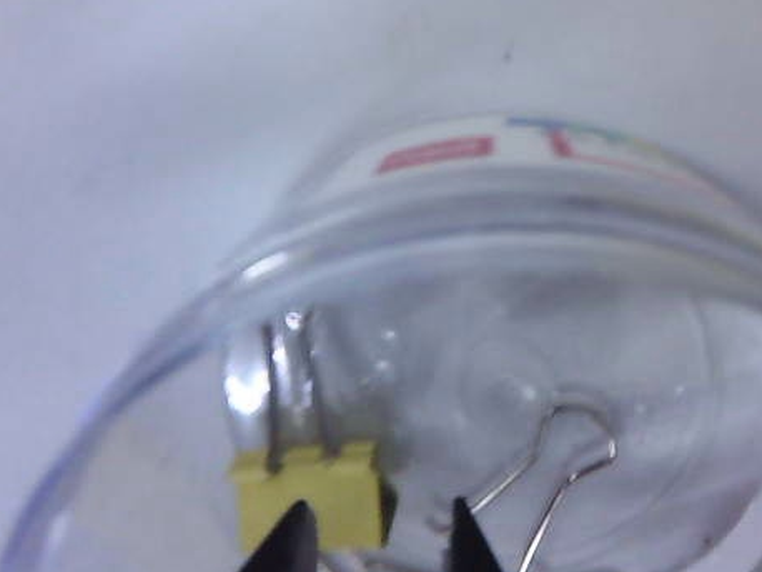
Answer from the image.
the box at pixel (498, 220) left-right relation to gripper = right
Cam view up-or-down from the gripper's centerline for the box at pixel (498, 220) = up
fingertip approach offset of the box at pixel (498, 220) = 4 centimetres
